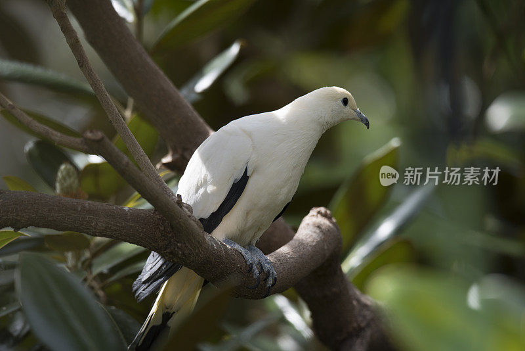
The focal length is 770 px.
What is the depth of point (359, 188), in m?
0.90
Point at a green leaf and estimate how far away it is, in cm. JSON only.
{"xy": [363, 193], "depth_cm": 90.1}
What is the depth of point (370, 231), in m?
0.95
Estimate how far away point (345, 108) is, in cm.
76.0
